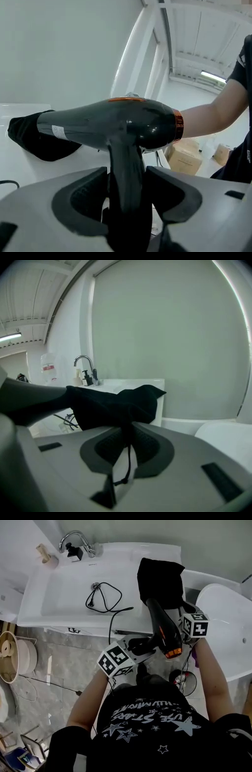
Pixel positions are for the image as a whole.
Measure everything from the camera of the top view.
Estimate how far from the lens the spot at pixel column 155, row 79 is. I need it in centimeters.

197.9

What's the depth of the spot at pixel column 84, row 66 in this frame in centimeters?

68.6

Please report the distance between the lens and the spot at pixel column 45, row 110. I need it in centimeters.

41.1

